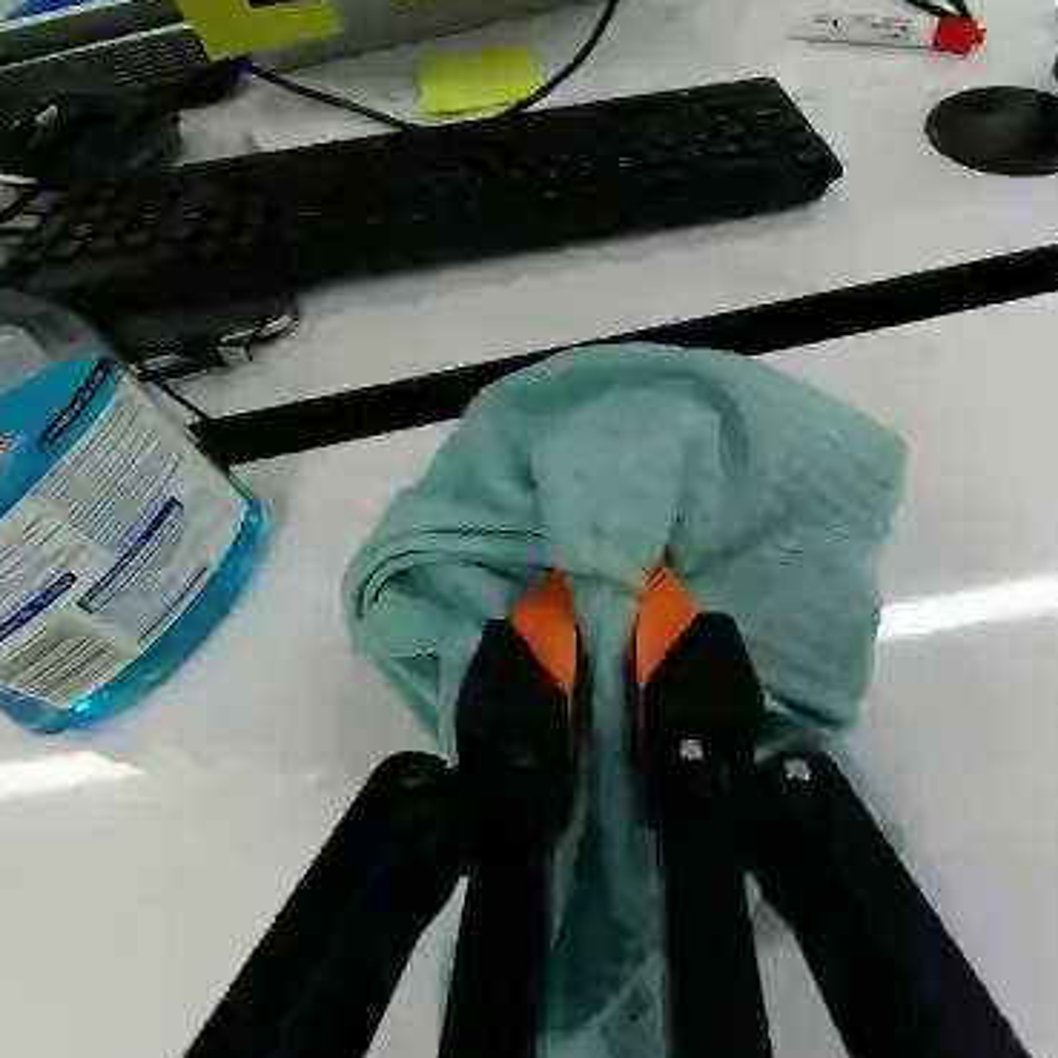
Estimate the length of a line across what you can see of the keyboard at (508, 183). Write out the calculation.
Physical size ≈ 43.2 cm
Edges: (9, 267), (815, 132)
Apparent size = √((815 − 9)² + (267 − 132)²) = 817 px
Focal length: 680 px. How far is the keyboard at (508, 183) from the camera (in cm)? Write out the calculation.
Depth = focal length × physical size ÷ apparent size = 680 × 43.2 ÷ 817 = 36.0 cm
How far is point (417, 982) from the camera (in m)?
0.198
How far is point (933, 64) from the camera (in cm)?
43.4
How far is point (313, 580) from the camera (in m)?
0.278
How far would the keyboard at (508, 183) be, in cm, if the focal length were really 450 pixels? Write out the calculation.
Depth = focal length × physical size ÷ apparent size = 450 × 43.2 ÷ 817 = 23.8 cm
